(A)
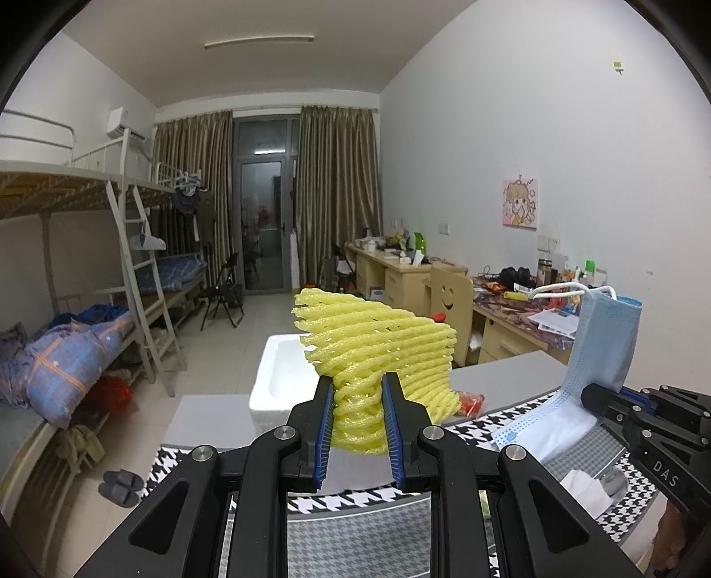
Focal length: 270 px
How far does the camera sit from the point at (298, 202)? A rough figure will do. approx. 3.5 m
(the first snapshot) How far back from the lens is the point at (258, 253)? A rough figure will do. approx. 3.7 m
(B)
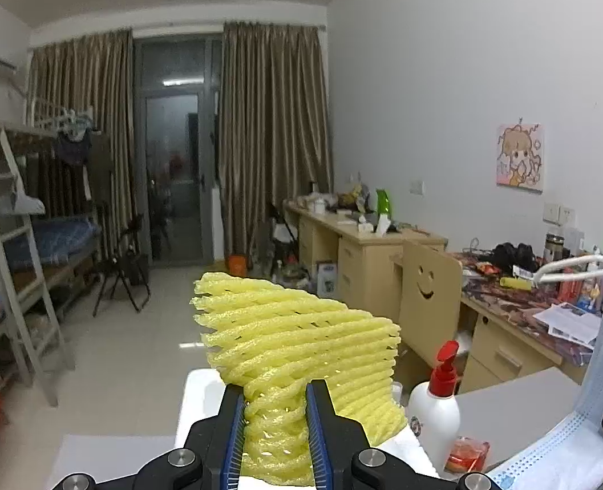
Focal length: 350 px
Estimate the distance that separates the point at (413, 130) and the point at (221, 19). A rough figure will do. approx. 2.5 m
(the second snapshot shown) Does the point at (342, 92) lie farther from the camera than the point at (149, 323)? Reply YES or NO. YES
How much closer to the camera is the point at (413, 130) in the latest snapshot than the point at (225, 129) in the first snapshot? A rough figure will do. 0.6 m
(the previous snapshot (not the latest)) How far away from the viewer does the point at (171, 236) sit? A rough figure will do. approx. 3.1 m
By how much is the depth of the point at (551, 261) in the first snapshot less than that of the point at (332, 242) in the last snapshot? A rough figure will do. 1.6 m
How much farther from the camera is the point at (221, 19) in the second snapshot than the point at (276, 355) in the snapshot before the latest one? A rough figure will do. 2.9 m
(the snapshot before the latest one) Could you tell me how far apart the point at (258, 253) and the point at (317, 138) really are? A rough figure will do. approx. 1.8 m
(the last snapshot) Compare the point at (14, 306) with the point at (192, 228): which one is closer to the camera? the point at (14, 306)
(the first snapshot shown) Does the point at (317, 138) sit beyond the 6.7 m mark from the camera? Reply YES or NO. NO
